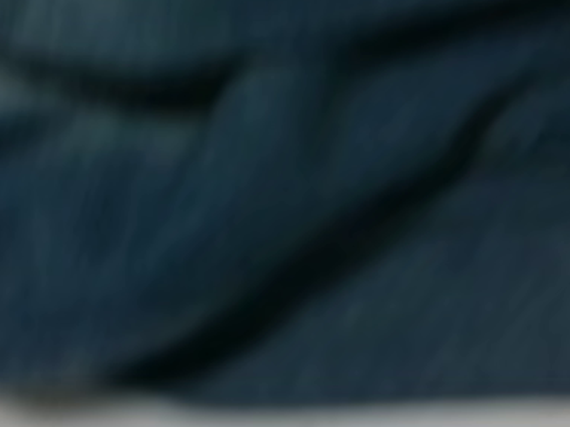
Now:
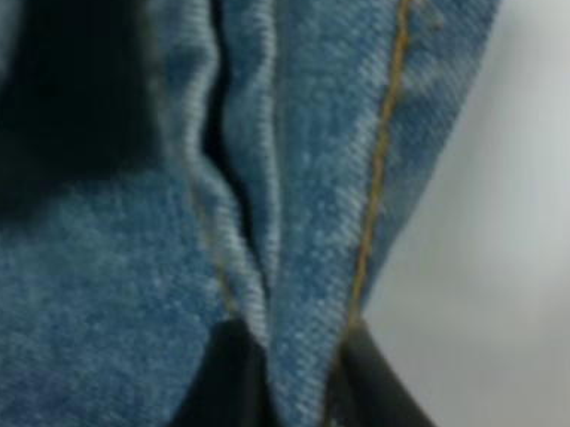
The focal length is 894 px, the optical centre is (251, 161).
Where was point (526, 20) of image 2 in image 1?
out of view
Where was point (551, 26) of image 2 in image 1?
out of view
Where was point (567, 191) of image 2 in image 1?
out of view
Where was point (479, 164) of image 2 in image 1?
out of view
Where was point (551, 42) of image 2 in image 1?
out of view
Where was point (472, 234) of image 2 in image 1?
out of view
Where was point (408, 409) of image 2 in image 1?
on the gripper
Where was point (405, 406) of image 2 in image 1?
on the gripper
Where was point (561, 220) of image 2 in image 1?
out of view
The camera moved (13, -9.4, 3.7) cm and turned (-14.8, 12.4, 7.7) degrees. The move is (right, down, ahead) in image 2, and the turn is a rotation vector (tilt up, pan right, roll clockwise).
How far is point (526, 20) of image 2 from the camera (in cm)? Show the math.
Match in image 1: out of view, so can't triangulate
Depth ≈ 25.2 cm
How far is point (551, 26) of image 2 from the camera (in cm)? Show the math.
Match in image 1: out of view, so can't triangulate
Depth ≈ 25.4 cm
